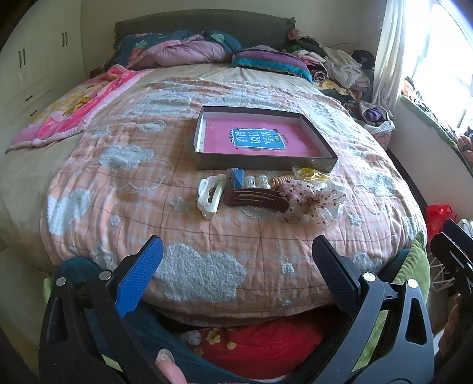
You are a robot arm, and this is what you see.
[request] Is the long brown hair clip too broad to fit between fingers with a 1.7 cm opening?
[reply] yes
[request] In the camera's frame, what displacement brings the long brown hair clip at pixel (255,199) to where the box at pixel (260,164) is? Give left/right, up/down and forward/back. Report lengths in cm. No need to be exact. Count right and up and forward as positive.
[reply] [1, 6, 5]
